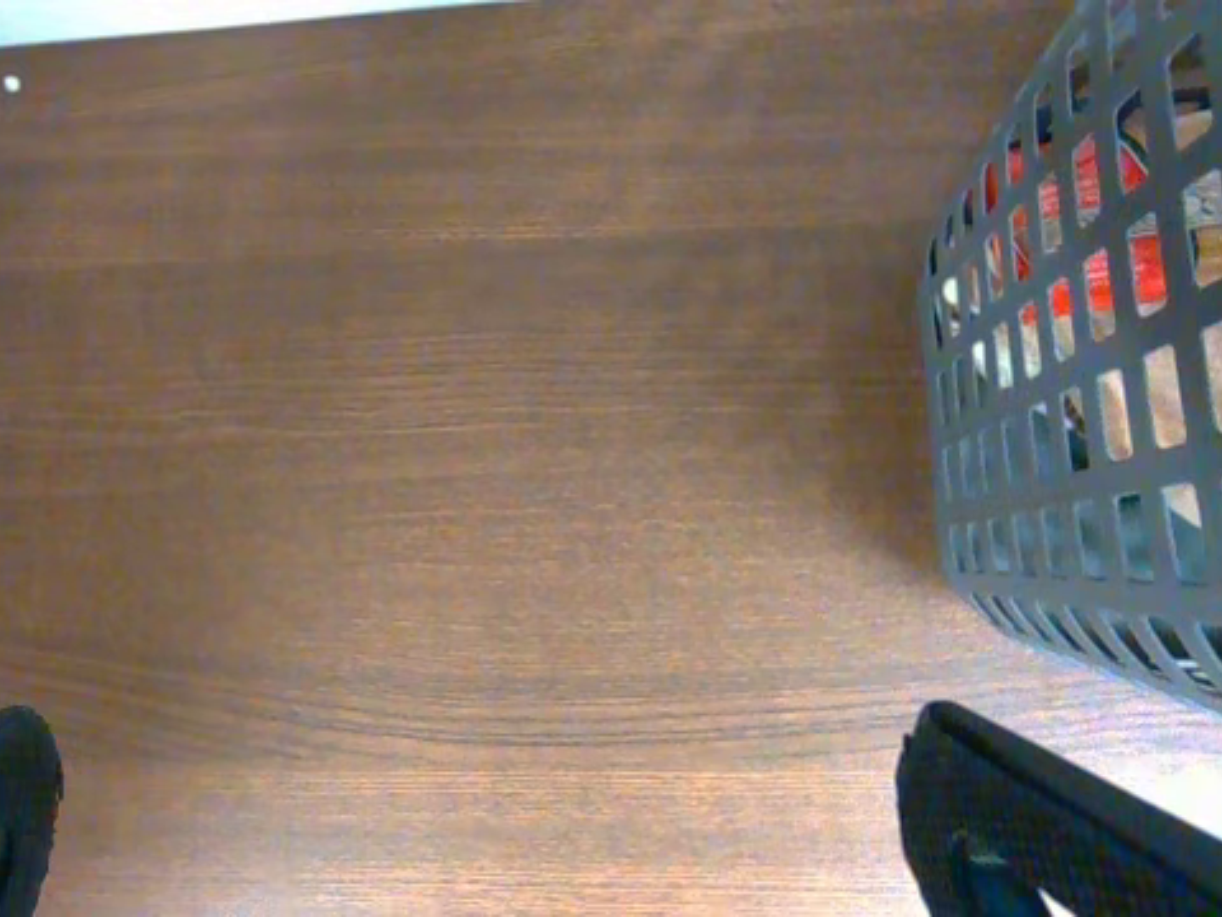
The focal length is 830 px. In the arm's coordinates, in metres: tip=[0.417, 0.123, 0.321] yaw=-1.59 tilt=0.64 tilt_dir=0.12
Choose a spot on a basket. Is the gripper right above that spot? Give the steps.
Basket: pixel (1118, 291)
Spot straight below the gripper: (570, 641)
Error right in the picture ≈ 0.158 m
Error up in the picture ≈ 0.103 m
Picture right, in the arm's axes = (cos(yaw), sin(yaw)) = (cos(-1.59), sin(-1.59)) = (-0.019, -1.000)
Picture up, in the arm's axes = (-sin(yaw), cos(yaw)) = (1.000, -0.019)
Move = error right × picture right + error up × picture up = 0.158 × (-0.019, -1.000) + 0.103 × (1.000, -0.019) = (0.100, -0.160) m
New position = tip + move = (0.417, 0.123) + (0.100, -0.160) = (0.517, -0.037) m
Length of the move = √(0.100² + (-0.160)²) = 0.189 m
Lined up (within 0.02 m)? 0.189 ≥ 0.02, so no
